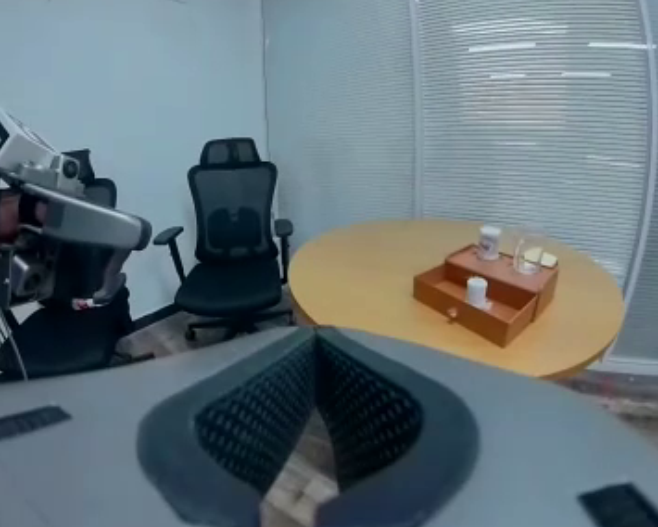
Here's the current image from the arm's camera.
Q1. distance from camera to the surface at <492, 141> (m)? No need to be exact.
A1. Approx. 1.09 metres

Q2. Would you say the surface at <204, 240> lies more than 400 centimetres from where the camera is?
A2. No

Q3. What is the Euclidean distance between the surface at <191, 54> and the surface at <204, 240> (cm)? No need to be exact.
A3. Approx. 122 centimetres

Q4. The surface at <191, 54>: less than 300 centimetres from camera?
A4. Yes

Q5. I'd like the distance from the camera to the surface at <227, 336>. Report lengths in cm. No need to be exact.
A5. Approx. 159 centimetres

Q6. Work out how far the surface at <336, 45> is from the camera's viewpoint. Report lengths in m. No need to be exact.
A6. Approx. 1.29 metres

